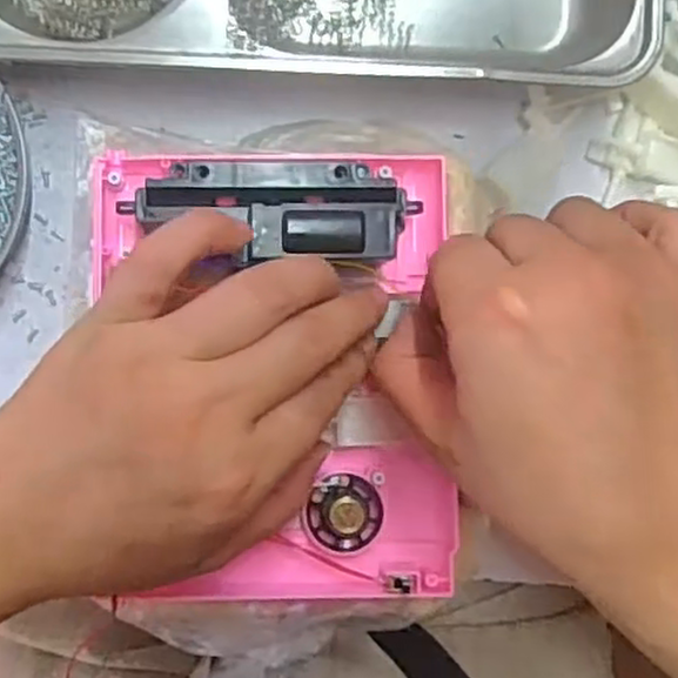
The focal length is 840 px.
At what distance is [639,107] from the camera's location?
35.7 centimetres

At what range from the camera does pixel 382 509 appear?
12.66 inches

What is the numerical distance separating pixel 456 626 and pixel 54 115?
29.7cm

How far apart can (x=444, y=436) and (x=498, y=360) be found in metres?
0.039

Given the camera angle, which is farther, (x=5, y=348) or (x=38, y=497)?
(x=5, y=348)

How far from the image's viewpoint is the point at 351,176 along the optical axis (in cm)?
31.0

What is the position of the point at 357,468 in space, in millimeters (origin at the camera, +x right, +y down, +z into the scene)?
(6, 48, 319)

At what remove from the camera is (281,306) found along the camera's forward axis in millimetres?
254

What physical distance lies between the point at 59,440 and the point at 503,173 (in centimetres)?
21.2

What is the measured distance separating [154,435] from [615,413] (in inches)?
4.84

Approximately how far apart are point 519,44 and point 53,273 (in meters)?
0.218

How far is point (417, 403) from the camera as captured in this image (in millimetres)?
269

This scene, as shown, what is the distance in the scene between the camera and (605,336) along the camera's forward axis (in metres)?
0.225

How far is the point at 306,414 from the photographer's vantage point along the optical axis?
0.869 ft

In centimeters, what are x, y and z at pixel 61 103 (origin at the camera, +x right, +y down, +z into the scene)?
(-11.7, -9.9, 33.6)

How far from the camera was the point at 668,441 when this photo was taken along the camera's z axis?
227mm

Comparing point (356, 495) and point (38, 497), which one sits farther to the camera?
point (356, 495)

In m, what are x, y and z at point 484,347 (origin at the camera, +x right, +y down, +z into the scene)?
(0.038, 0.002, 0.230)

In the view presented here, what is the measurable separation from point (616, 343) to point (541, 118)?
0.509 feet

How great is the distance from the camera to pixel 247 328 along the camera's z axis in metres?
0.248
